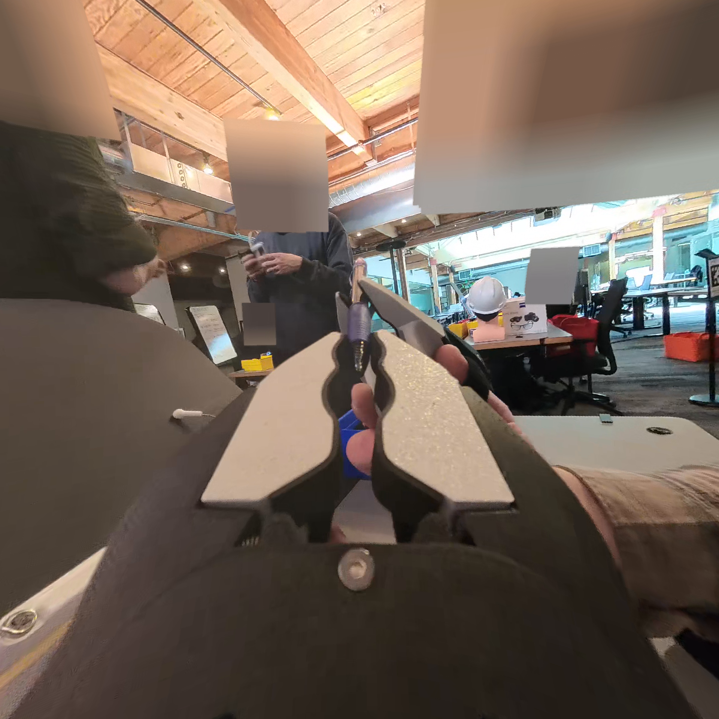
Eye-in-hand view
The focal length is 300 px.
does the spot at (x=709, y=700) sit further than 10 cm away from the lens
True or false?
true

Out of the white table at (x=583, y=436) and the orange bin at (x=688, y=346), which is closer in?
the white table

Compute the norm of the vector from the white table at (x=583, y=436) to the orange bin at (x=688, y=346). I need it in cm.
428.9 cm

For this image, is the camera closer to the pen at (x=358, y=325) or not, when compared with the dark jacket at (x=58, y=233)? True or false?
true

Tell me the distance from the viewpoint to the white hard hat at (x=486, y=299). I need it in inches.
67.7 in

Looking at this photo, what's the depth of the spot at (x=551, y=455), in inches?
21.4 in

